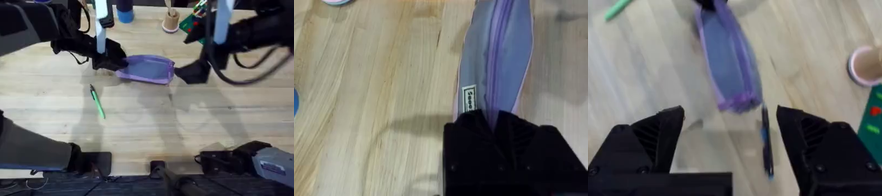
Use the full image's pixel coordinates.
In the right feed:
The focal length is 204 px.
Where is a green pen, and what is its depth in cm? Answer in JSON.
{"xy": [619, 8], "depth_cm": 37.9}
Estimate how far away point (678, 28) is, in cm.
39.3
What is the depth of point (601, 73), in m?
0.372
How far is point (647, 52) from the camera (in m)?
0.384
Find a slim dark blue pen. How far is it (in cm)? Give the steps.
Position in the image: (765, 146)
Edges: (763, 104), (769, 178)
Size in the image = √((769 − 763)² + (178 − 104)²) = 74 px
Physical size ≈ 13.8 cm
Distance = focal length × physical size ÷ size in the image = 204 × 13.8 ÷ 74 = 38.0 cm
